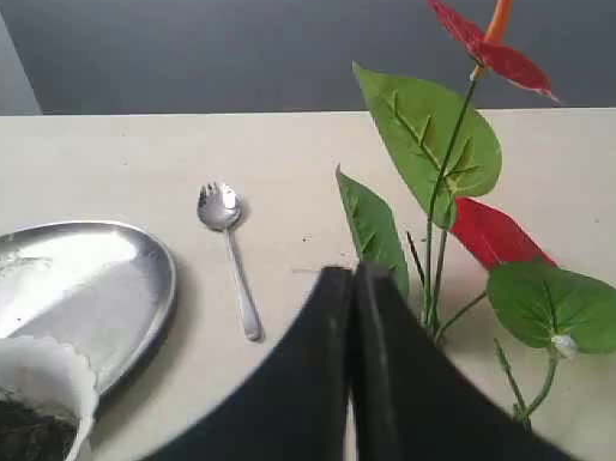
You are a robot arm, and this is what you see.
Measure the gap from the fingertips to the pot @ (30, 378). I need it in mm. Answer: 243
What is the lateral distance, with direction, from the gripper tips to the spoon @ (230, 254) in mm? Count right as positive. Answer: -99
What's the left-right separation from the fingertips to the flower @ (456, 164) in mm? Count right as positive. Answer: +57
how much further does the gripper need to advance to be level with the flower @ (456, 164)
I need it in mm. Answer: 203
In this picture, how far from the camera is the spoon @ (230, 254) in mm? Answer: 481
